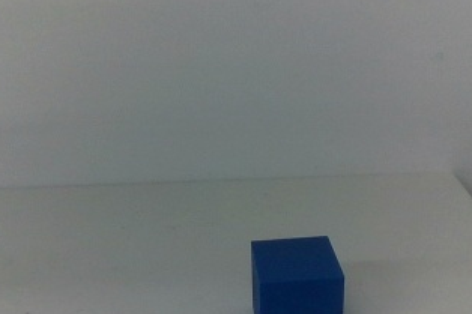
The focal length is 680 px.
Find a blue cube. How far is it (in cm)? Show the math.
Position in the image: (296, 292)
Edge pixels: (252, 297), (345, 290)
Apparent span = sqrt((345 - 252)^2 + (297 - 290)^2) = 93 px
Real span: about 5.5 cm
Depth = focal length * real span / apparent span = 680 * 5.5 / 93 = 40.2 cm
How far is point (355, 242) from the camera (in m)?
0.54
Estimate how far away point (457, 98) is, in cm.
63.5
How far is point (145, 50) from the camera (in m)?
0.61
